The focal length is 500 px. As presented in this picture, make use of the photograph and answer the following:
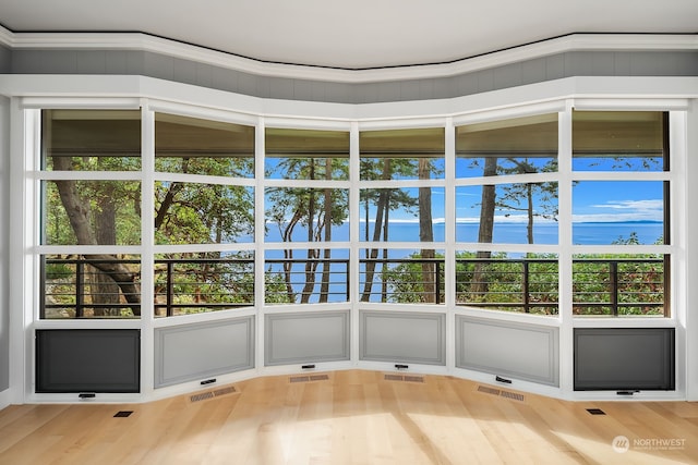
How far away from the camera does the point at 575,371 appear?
167 inches

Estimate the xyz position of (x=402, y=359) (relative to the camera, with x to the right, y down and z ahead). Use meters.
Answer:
(0.54, 1.28, 5.05)

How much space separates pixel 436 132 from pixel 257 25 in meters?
2.01

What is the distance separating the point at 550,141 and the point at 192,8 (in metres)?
3.09

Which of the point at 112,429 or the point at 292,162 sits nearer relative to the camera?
the point at 112,429

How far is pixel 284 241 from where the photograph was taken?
5020 millimetres

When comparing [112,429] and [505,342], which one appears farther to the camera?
[505,342]

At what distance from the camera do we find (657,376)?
4266 mm

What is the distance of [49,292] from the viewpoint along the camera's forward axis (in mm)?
4270

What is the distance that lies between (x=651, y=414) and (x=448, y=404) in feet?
5.05

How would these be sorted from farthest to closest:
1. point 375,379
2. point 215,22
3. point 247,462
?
point 375,379 → point 215,22 → point 247,462

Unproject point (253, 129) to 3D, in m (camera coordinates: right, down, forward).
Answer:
(-0.93, -1.01, 4.89)

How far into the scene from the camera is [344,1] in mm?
3578

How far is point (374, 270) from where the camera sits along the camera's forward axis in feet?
17.0

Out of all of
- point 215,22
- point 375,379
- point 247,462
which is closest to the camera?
point 247,462

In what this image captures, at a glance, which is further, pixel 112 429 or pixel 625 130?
pixel 625 130

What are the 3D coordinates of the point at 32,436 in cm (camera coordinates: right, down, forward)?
(-218, 140, 346)

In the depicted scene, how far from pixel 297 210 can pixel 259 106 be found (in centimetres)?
108

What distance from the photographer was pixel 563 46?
4.19 meters

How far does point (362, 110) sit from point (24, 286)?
338 centimetres

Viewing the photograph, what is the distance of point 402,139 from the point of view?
16.8ft

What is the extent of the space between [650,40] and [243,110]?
3537 mm

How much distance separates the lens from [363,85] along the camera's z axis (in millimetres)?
5109
